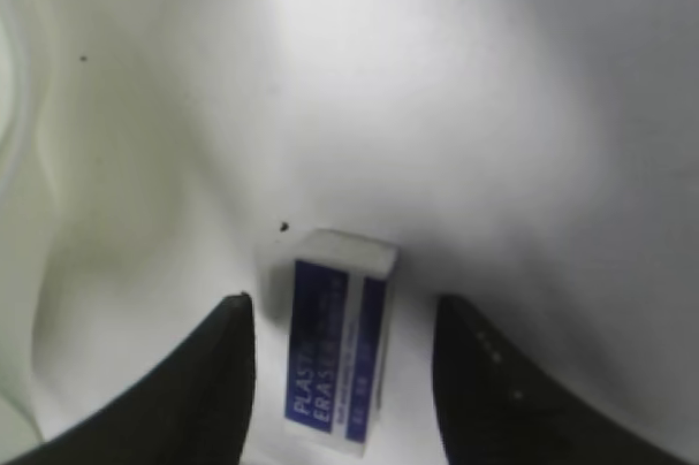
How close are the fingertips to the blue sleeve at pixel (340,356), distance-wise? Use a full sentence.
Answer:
The Euclidean distance from the gripper fingertips to the blue sleeve at pixel (340,356) is 8 millimeters.
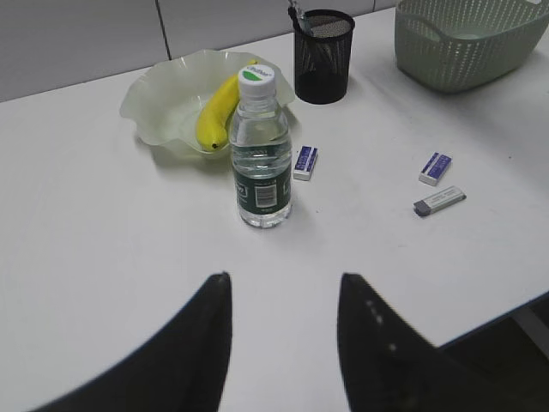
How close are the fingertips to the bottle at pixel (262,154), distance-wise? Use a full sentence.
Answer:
The Euclidean distance from the gripper fingertips to the bottle at pixel (262,154) is 255 millimeters.
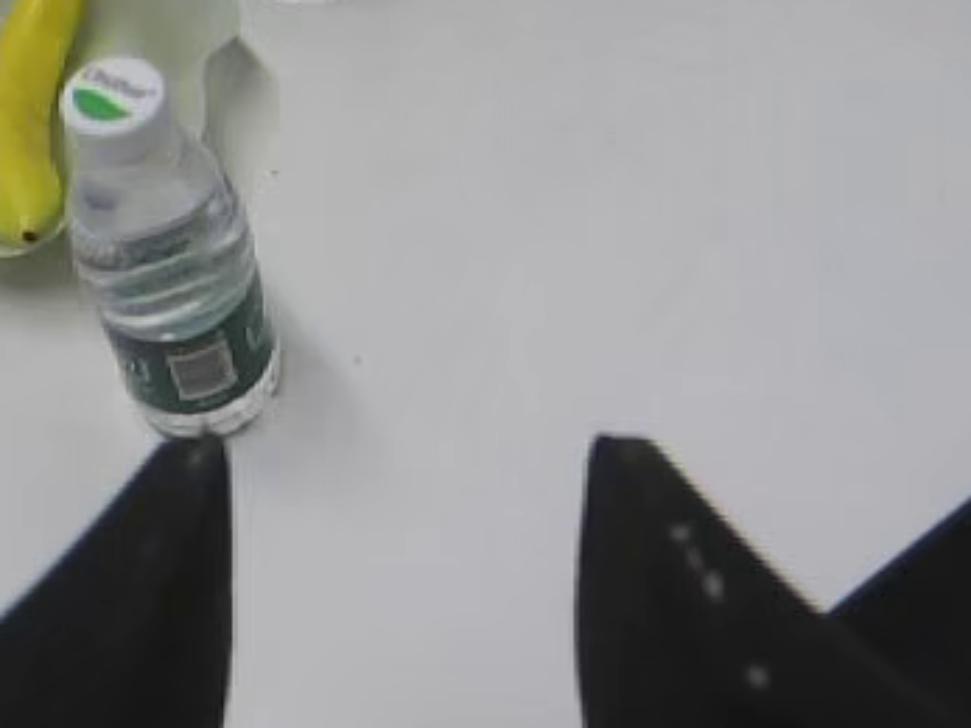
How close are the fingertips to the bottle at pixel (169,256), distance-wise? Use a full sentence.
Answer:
The Euclidean distance from the gripper fingertips to the bottle at pixel (169,256) is 309 millimeters.
